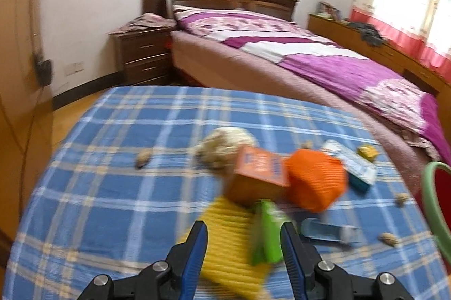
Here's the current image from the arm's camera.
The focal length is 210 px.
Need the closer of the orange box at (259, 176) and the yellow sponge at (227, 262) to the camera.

The yellow sponge sits closer.

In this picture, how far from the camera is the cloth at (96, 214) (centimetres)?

The camera is 17.4 cm from the cloth at (96, 214).

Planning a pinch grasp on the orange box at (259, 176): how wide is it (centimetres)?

I'd put it at 5.1 cm.

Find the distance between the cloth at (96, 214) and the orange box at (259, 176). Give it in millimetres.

Somewhere around 173 mm.

